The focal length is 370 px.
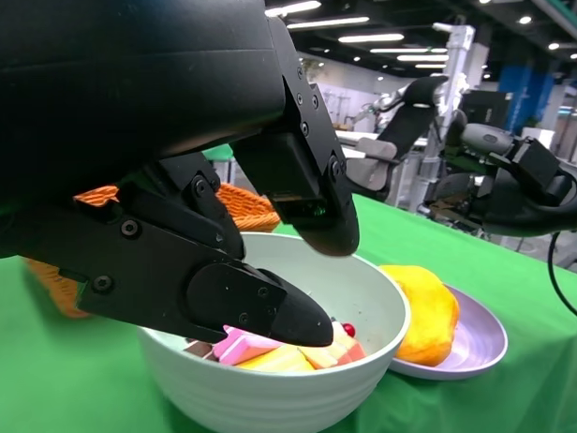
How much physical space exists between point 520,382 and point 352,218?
1.045ft

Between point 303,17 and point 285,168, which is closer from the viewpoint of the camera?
point 285,168

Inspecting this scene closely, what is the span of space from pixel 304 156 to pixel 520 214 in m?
0.288

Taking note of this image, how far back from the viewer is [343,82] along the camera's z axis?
523.5cm

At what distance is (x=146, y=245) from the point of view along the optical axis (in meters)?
0.101

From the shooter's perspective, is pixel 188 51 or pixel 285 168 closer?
pixel 188 51

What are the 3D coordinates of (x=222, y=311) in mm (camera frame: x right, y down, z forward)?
(-21, 30, 118)

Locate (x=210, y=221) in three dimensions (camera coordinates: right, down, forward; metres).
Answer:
(-0.026, 0.002, 0.126)

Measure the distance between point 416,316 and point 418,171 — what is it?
273.7cm

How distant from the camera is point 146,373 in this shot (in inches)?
11.37

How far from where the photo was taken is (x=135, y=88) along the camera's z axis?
7.0cm

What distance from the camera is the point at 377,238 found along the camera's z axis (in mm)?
662

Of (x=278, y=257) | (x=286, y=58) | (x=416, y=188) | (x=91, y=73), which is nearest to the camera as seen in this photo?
(x=91, y=73)

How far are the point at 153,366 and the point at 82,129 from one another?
0.184 metres

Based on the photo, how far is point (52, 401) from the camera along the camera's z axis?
253mm

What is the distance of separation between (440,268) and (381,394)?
0.317 m

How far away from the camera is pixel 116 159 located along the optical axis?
2.77 inches

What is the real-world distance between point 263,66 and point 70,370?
0.292 meters

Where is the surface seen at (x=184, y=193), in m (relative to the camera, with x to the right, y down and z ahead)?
(-0.037, -0.008, 0.130)

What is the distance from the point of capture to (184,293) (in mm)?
109

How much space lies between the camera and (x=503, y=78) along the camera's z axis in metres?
5.071

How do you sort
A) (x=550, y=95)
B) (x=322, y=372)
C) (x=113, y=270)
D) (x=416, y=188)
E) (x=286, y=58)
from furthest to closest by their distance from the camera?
(x=550, y=95) → (x=416, y=188) → (x=322, y=372) → (x=286, y=58) → (x=113, y=270)

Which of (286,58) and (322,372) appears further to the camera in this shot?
(322,372)
